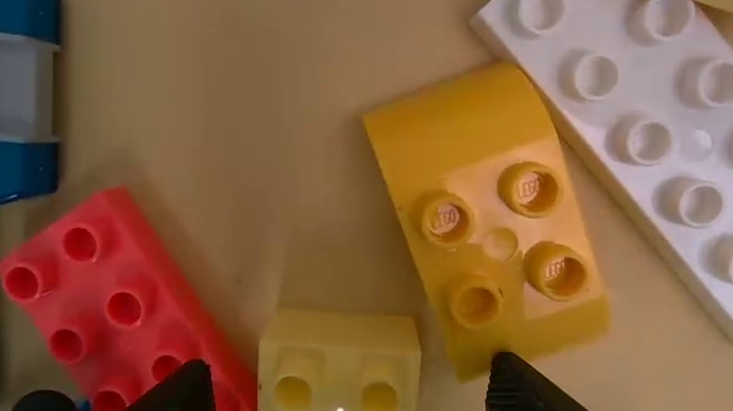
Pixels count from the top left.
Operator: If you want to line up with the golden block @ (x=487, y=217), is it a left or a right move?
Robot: Right
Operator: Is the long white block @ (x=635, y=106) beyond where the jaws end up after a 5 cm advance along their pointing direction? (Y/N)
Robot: N
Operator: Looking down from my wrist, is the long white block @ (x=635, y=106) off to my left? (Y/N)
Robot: N
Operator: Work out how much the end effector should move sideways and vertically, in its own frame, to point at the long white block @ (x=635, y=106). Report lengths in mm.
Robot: Right by 57 mm, up by 49 mm
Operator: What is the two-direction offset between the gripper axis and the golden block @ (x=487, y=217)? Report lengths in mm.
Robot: Right by 26 mm, up by 31 mm
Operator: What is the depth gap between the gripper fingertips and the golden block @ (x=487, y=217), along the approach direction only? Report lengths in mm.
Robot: 12 mm
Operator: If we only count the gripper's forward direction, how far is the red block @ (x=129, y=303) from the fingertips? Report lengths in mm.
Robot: 16 mm
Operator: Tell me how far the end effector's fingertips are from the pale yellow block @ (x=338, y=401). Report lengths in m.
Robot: 0.005 m
